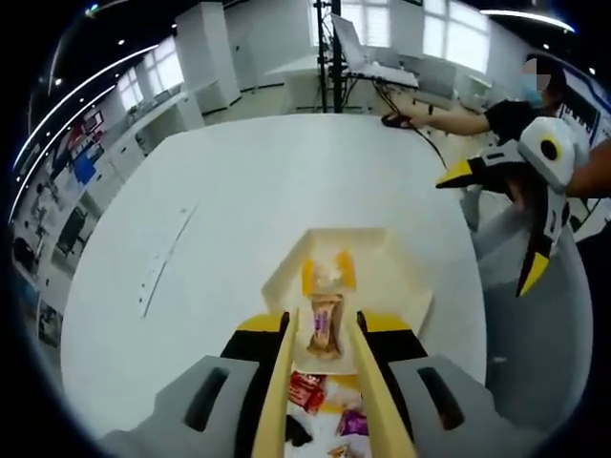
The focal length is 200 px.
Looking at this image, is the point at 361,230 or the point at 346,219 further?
the point at 346,219

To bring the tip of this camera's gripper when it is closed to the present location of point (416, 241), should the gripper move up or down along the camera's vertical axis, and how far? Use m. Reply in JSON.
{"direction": "up", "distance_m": 0.025}

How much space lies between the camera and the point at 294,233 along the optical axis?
1.093 ft

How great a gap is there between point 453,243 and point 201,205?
1.690 feet

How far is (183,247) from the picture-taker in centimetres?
33.0

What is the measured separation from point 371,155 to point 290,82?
6.299 ft

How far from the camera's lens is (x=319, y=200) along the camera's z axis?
1.227 ft

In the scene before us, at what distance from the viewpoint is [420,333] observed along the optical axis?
21.8 cm

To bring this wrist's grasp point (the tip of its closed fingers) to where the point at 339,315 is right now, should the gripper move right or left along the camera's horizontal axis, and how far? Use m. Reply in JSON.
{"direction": "right", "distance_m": 0.027}

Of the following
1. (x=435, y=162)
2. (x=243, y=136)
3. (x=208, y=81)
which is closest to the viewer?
(x=435, y=162)

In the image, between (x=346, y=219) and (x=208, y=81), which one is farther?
(x=208, y=81)

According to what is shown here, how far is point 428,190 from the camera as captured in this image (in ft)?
1.22

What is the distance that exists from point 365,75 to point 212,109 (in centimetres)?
392.3

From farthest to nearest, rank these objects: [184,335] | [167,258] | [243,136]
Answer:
[243,136] > [167,258] > [184,335]

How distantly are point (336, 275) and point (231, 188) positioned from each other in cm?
31.5

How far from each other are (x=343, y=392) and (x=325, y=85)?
177.7cm

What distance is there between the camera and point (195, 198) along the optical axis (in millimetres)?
415

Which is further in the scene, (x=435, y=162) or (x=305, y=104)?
(x=305, y=104)

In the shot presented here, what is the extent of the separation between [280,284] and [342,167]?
288mm

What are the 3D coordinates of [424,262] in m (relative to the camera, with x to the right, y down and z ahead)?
(0.161, 0.057, 0.281)

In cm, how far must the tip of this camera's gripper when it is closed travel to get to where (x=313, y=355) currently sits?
13.4

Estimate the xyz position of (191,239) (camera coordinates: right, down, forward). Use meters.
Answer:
(-0.258, 0.026, 0.342)

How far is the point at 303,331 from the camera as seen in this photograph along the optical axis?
0.23m

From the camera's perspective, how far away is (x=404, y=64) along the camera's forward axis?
2633 mm

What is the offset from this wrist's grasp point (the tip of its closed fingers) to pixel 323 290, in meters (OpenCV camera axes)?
(0.006, 0.033, 0.128)

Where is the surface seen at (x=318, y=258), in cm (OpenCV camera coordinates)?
(-0.4, 4.7, 29.6)

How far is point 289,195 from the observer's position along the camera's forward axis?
38.9 centimetres
